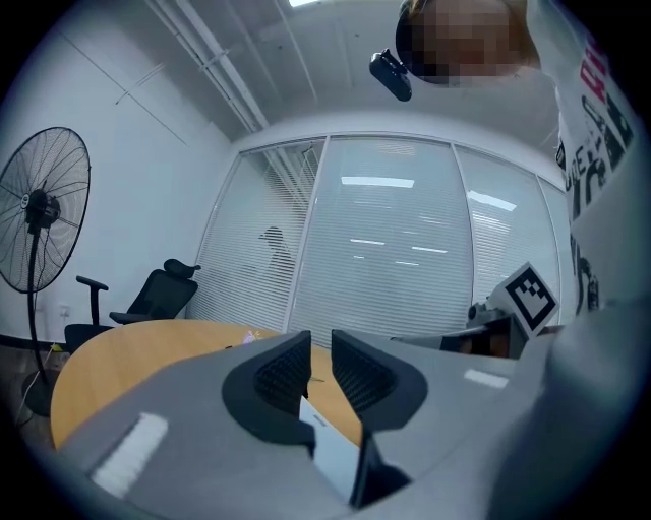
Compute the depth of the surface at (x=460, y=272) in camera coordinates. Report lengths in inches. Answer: 28.9 inches
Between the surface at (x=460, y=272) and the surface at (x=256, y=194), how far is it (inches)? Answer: 64.6 inches
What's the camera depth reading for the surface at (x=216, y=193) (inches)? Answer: 55.6 inches
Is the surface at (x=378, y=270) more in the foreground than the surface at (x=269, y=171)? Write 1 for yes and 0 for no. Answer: 1
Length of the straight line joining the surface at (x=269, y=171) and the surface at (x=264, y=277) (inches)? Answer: 39.6 inches
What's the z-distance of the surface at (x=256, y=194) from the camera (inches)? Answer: 49.4 inches
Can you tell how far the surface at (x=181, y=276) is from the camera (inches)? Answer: 37.4 inches
